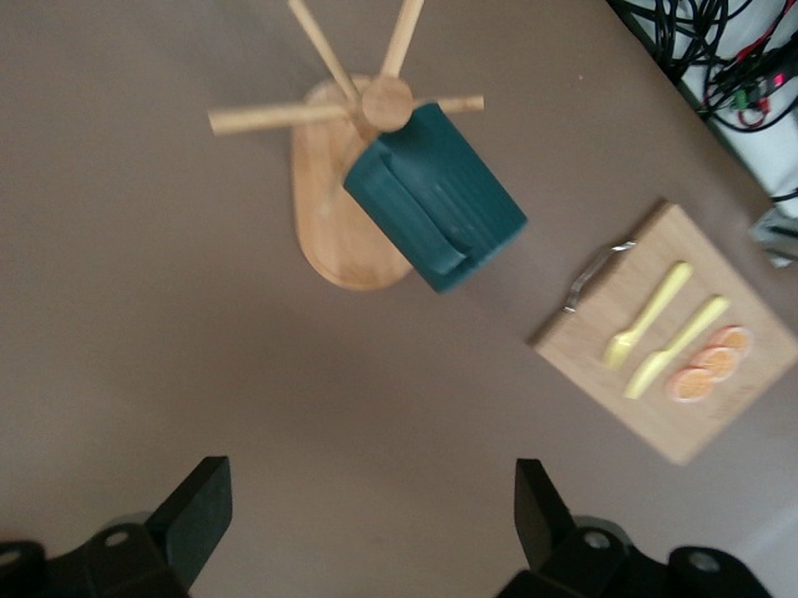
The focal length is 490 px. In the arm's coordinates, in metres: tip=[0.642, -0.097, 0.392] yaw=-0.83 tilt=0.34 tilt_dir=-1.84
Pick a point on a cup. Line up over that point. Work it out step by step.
Cup: at (437, 199)
Going straight down, the gripper lands at: (324, 232)
Offset right in the picture ≈ 0.058 m
Offset up in the picture ≈ 0.072 m
Picture right, in the arm's axes = (cos(yaw), sin(yaw)) = (cos(-0.83), sin(-0.83)) = (0.675, -0.738)
Picture up, in the arm's axes = (-sin(yaw), cos(yaw)) = (0.738, 0.675)
Move = offset right × picture right + offset up × picture up = 0.058 × (0.675, -0.738) + 0.072 × (0.738, 0.675) = (0.092, 0.006) m
New position = tip + move = (0.642, -0.097) + (0.092, 0.006) = (0.734, -0.091) m
Length of the move = √(0.092² + 0.006²) = 0.092 m
Lined up before moving (within 0.02 m)? 0.092 ≥ 0.02, so no
